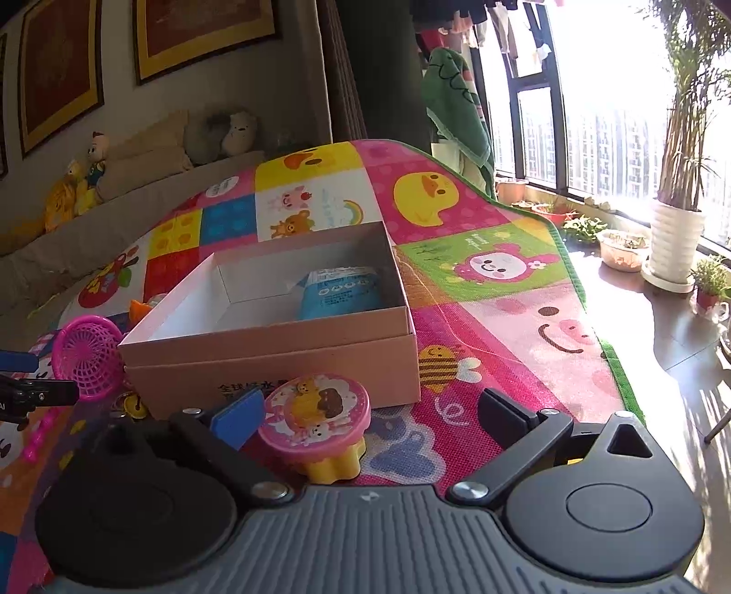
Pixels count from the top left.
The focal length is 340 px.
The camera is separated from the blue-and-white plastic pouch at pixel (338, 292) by 26.3 centimeters.
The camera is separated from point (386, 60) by 92.9 centimeters.
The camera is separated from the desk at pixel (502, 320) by 28.8 centimeters.
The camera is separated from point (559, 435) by 7.3 centimeters.
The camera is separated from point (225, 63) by 110.1 centimeters.
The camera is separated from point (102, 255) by 113.3 centimeters.
